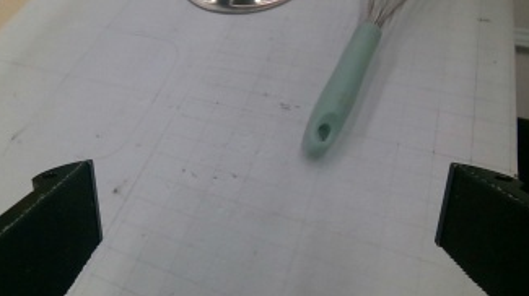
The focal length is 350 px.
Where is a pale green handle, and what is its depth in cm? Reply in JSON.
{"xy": [332, 108], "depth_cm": 25.3}
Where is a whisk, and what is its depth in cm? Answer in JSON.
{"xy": [386, 0], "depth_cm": 34.4}
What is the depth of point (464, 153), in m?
0.25
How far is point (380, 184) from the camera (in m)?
0.24
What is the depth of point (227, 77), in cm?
31.4
